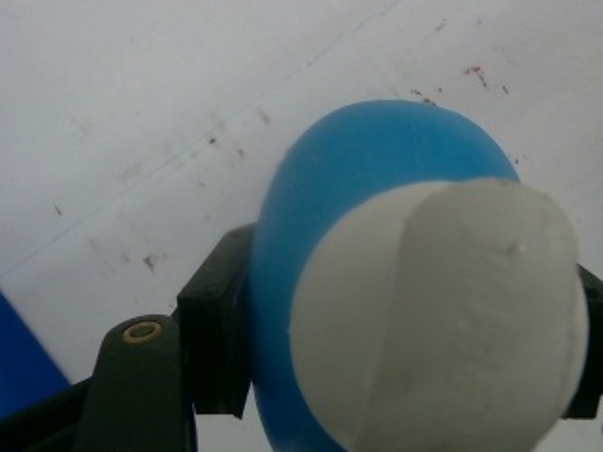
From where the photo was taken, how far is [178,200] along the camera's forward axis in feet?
0.761

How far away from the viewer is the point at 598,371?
7.2 cm

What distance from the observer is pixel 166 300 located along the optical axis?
0.233m

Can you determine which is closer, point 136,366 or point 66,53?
point 136,366

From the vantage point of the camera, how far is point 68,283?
0.236 meters

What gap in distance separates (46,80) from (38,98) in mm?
11

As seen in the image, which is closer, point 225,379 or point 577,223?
point 225,379

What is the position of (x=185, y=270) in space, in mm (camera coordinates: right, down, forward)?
(-63, 24, 232)

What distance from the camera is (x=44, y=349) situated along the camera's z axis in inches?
9.28

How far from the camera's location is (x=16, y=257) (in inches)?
9.34

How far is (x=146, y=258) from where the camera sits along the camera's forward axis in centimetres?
23.3

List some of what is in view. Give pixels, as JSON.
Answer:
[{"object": "white cap", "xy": [392, 311]}]

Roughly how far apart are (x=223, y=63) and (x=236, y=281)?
184 millimetres

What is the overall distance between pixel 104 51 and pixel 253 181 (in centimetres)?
10.9

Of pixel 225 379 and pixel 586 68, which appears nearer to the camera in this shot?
pixel 225 379

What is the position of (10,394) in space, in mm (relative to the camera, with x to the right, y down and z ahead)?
(-134, 78, 200)

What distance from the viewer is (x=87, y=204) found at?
0.235 m

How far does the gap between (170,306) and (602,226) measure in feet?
0.815
